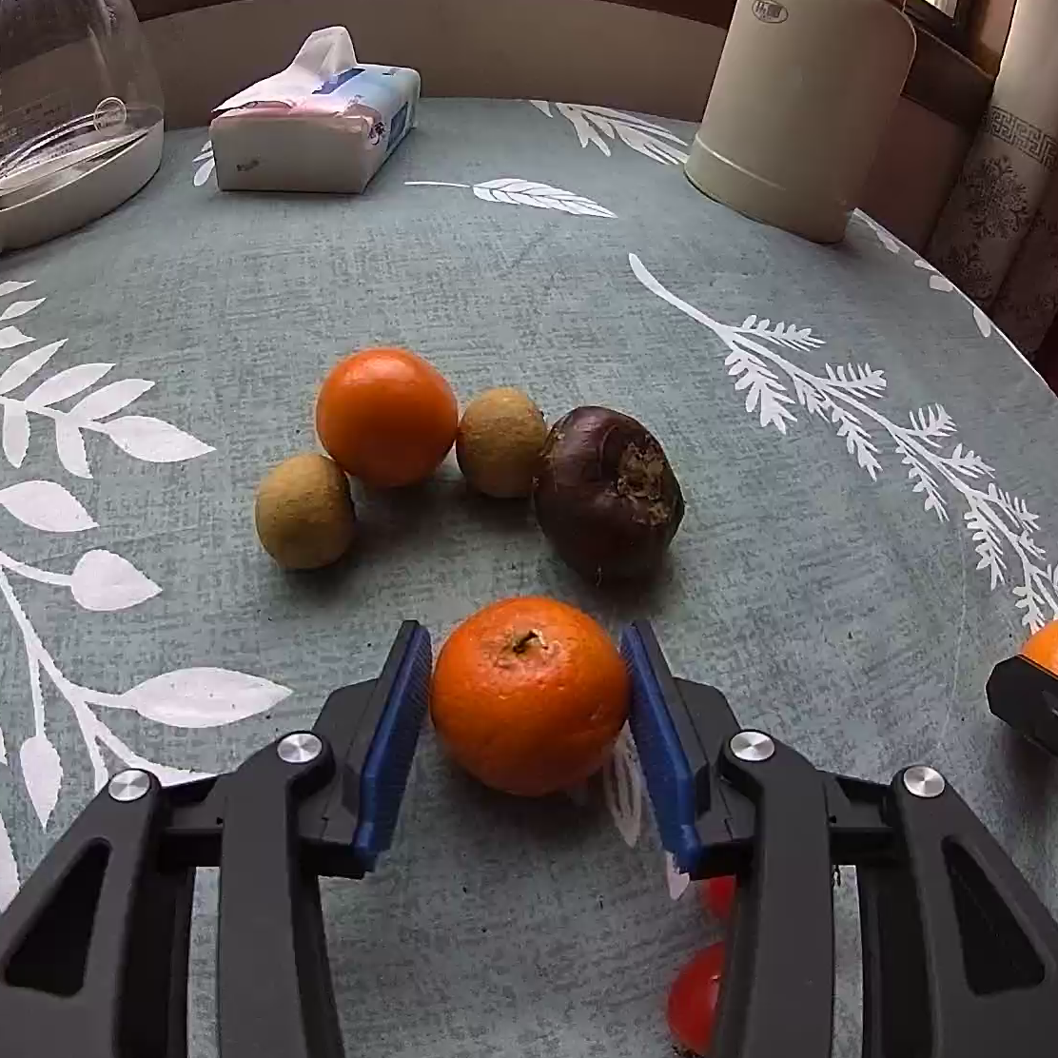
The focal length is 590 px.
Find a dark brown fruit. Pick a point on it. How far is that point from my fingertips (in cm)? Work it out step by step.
Where the fingertips would meet: pixel (520, 645), depth ~ 13.1 cm
Dark brown fruit: pixel (609, 500), depth ~ 13.4 cm
Ahead = object depth - fingertip depth = 13.4 - 13.1 = 0.3 cm
Right of the fingertips ~ 2.0 cm
Down from the fingertips ~ -3.3 cm
Total distance = sqrt(ahead**2 + right**2 + down**2) = sqrt(0.3**2 + 2.0**2 + (-3.3)**2) = 3.9 cm
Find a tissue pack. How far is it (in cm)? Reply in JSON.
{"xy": [318, 127], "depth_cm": 24.4}
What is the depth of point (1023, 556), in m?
0.175
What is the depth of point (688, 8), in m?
0.427
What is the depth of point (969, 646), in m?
0.147
